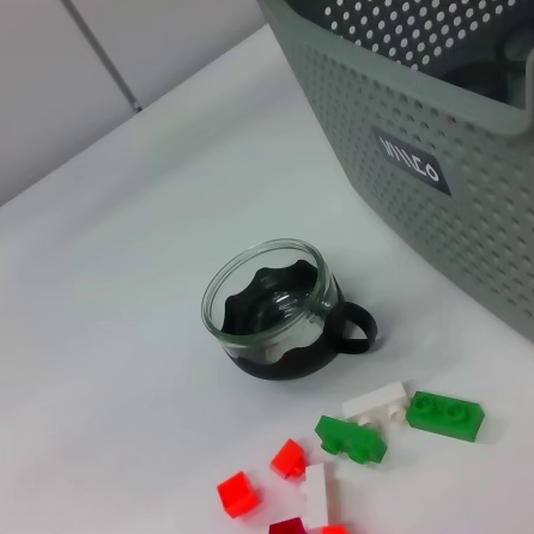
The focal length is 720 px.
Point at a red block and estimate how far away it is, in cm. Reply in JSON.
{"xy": [236, 492], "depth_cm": 35.7}
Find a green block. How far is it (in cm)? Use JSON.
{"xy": [441, 414], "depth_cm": 33.7}
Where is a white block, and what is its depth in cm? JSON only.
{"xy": [380, 407], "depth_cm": 35.2}
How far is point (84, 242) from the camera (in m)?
0.623
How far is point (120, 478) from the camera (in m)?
0.417
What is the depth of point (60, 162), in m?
0.788
